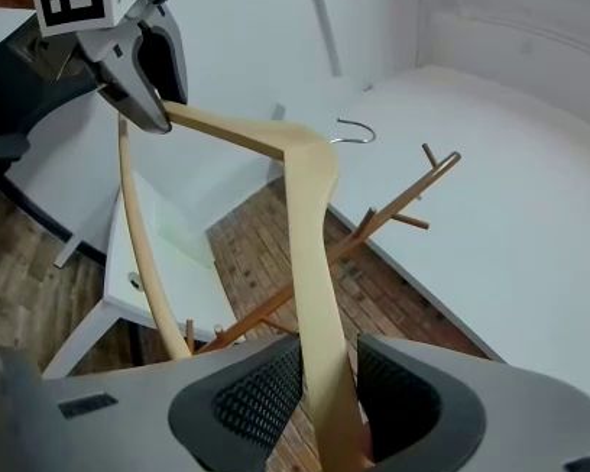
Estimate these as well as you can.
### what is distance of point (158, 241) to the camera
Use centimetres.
82.9 centimetres

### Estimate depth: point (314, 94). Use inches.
50.9 inches

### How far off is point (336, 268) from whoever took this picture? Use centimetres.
92.5 centimetres

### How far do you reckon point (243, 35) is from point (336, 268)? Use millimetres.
1285 millimetres

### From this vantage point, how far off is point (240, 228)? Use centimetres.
130.4 centimetres

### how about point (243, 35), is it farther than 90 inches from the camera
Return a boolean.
false

